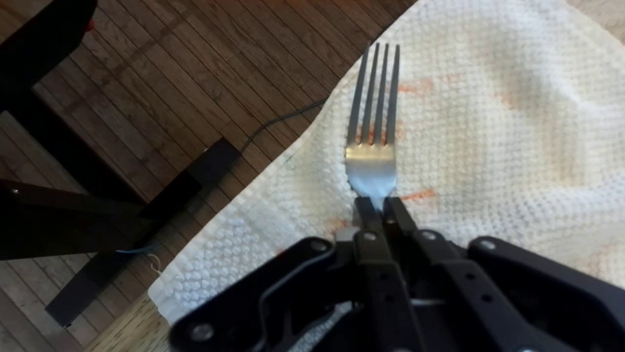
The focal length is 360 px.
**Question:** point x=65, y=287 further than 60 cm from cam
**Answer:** yep

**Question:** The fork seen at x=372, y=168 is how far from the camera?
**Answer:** 19.1 cm

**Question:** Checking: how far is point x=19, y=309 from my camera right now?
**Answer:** 104.6 cm

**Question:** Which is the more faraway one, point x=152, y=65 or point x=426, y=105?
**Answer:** point x=152, y=65

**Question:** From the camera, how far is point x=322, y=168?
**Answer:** 19.1 cm

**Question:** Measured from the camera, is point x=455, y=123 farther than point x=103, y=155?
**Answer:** nope

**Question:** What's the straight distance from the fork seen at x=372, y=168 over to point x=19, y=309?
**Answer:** 129.4 cm

